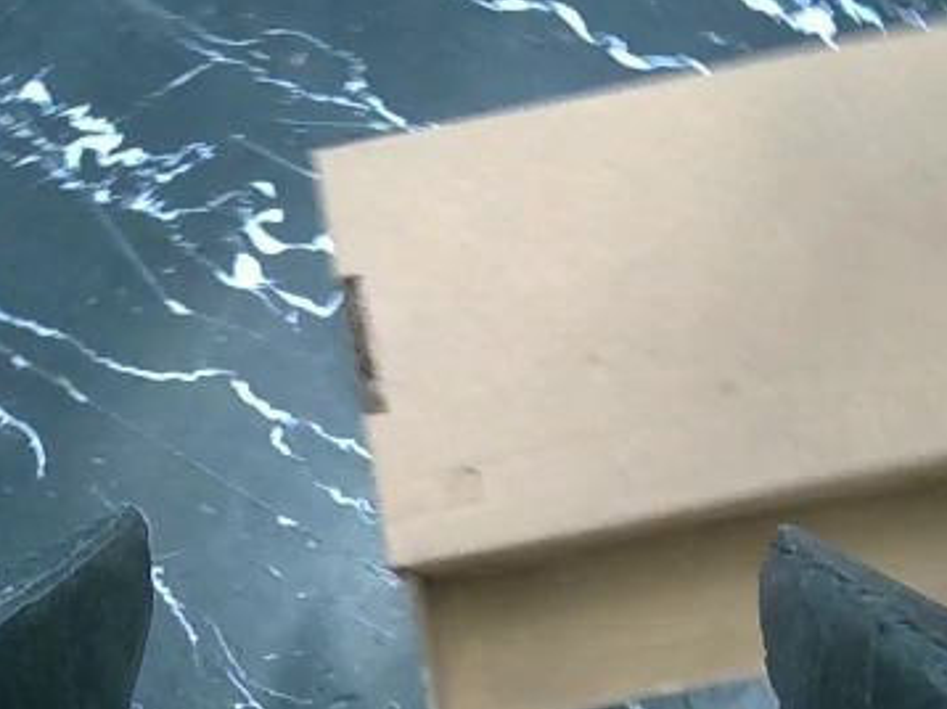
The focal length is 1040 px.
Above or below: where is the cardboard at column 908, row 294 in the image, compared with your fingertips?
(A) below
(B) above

B

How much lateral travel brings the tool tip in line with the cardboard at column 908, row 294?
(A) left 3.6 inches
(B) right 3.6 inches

B

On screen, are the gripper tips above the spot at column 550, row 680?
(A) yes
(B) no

A

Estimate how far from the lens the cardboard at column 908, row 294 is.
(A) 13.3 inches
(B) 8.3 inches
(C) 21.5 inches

B

